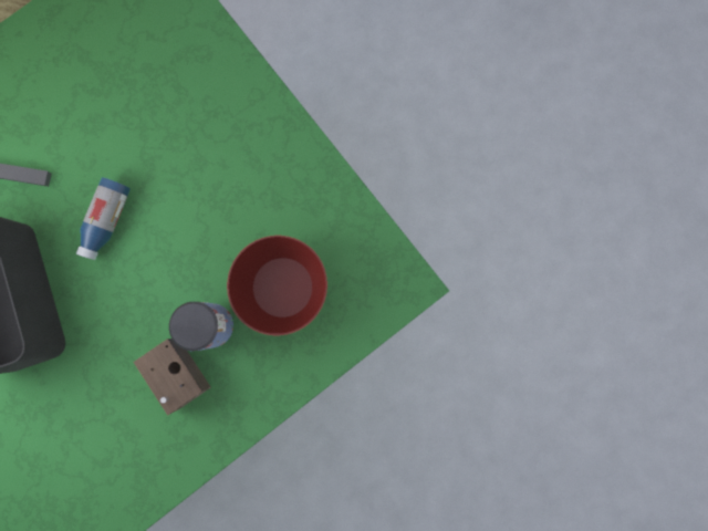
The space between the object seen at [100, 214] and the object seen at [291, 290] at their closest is 22.5cm.
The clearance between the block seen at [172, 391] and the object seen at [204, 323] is 2.0cm.
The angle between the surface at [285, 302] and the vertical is 90°.
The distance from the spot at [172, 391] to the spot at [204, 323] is 13.5cm.
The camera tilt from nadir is 6°.
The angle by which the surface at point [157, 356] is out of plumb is 90°.
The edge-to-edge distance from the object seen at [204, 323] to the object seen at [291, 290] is 2.0cm.
